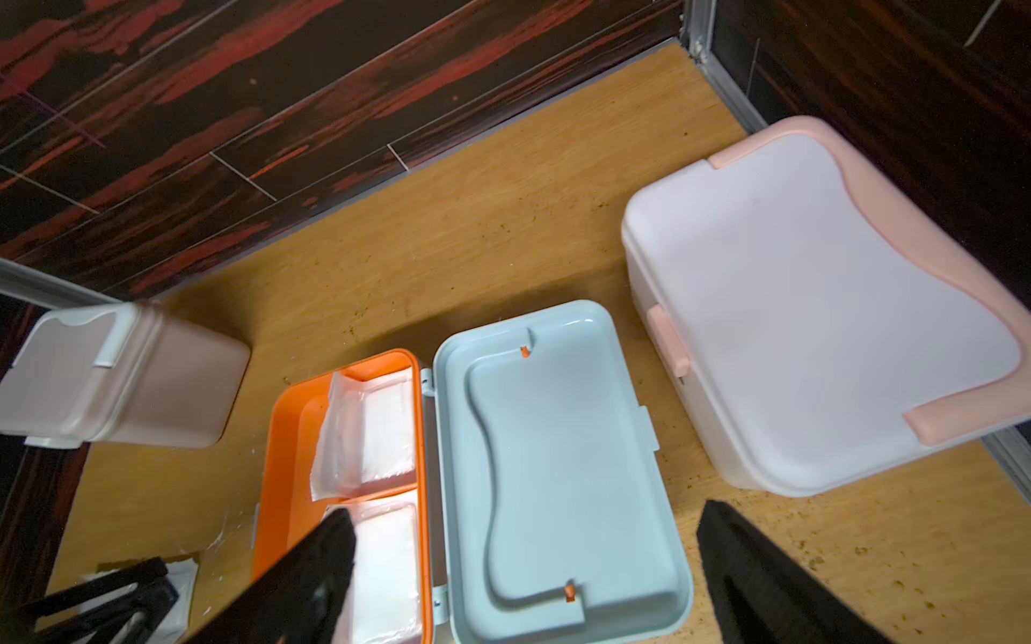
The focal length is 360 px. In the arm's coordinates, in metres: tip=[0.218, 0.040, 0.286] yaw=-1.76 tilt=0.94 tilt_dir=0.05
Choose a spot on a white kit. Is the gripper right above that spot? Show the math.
White kit: pixel (809, 301)
Spot straight below the gripper: (605, 511)
Gap right in the picture ≈ 0.133 m
Gap up in the picture ≈ 0.105 m
Picture right, in the arm's axes = (cos(yaw), sin(yaw)) = (cos(-1.76), sin(-1.76)) = (-0.188, -0.982)
Picture up, in the arm's axes = (-sin(yaw), cos(yaw)) = (0.982, -0.188)
Move = gap right · picture right + gap up · picture up = 0.133 · (-0.188, -0.982) + 0.105 · (0.982, -0.188) = (0.078, -0.150) m
Target = tip + move = (0.218, 0.040) + (0.078, -0.150) = (0.296, -0.110) m
Length of the move = √(0.078² + (-0.150)²) = 0.169 m
Lined up (within 0.02 m)? 0.169 ≥ 0.02, so no
